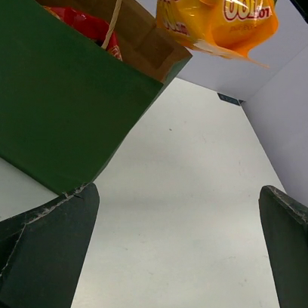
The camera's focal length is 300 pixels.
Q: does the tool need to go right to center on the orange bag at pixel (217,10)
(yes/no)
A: yes
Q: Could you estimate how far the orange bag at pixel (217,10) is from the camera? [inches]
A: 8.3 in
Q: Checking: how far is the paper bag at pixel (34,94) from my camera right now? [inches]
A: 13.2 in
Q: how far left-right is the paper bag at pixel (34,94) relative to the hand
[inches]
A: 6.7 in to the left
